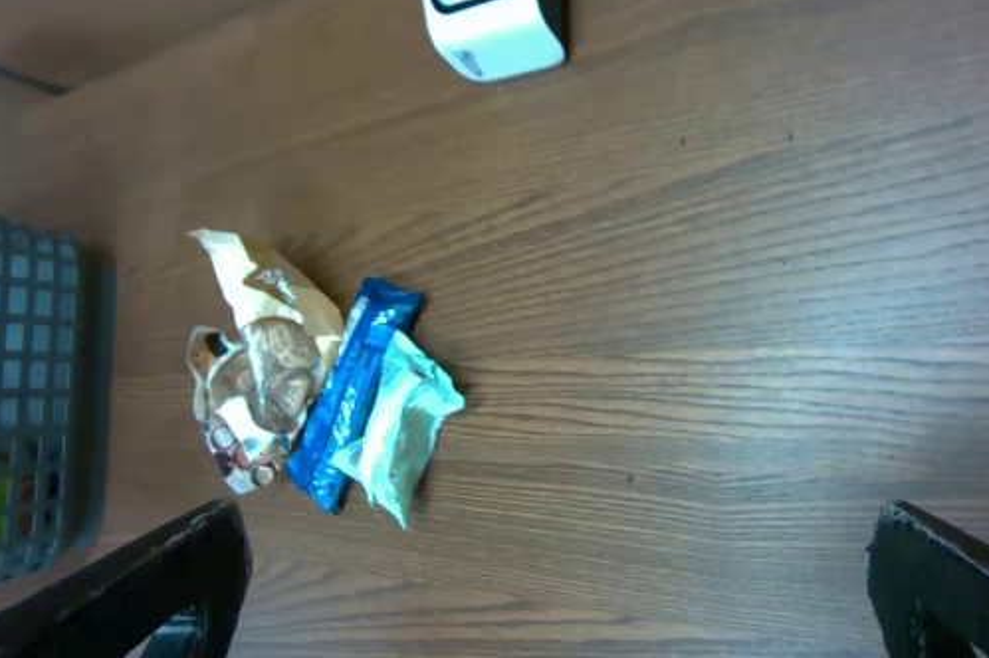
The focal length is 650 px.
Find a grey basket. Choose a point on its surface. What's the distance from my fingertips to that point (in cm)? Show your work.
Where the fingertips would meet: at (553, 534), depth ≈ 9.5 cm
Grey basket: at (20, 294), depth ≈ 63.1 cm
Ahead = object depth - fingertip depth = 63.1 - 9.5 = 53.6 cm
Right of the fingertips ≈ -52.9 cm
Down from the fingertips ≈ -3.9 cm
Distance = √(ahead² + right² + down²) = √(53.6² + (-52.9)² + (-3.9)²) = 75.4 cm
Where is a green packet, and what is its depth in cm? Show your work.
Position in the image: (383, 460)
Opposite edges: (367, 497), (434, 364)
Size in pixels = √((434 - 367)² + (497 - 364)²) = 149 px
Real size ≈ 10.8 cm
Depth = focal length · real size / size in pixels = 650 · 10.8 / 149 = 47.1 cm
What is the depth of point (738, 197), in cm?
39.9
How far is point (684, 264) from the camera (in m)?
0.410
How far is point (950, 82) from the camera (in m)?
0.350
